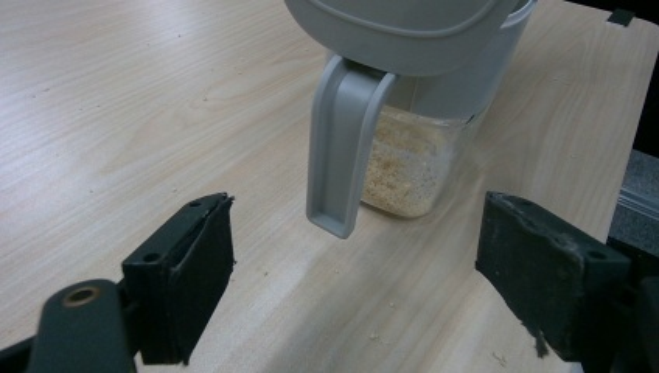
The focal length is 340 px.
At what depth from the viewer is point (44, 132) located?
0.725ft

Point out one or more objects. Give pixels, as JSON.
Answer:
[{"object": "clear container", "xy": [407, 159]}]

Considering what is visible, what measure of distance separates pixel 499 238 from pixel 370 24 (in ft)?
0.233

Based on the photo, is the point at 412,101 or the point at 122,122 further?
the point at 122,122

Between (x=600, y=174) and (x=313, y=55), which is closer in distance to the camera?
(x=600, y=174)

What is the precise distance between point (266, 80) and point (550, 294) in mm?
250

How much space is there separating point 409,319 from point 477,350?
0.030 m

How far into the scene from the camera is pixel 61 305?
6.1cm

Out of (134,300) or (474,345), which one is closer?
(134,300)

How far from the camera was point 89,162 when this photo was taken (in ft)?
0.671

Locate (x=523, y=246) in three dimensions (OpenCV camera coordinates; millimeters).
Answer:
(45, 14, 78)

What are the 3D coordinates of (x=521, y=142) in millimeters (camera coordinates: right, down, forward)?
(133, -31, 233)

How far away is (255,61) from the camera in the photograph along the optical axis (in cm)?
29.3

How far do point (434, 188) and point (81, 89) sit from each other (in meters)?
0.268

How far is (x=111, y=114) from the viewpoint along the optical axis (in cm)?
23.6

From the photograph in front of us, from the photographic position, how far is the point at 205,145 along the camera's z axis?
0.219 metres

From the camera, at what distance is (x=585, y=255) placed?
2.48 inches

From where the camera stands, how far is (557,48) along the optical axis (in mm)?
326
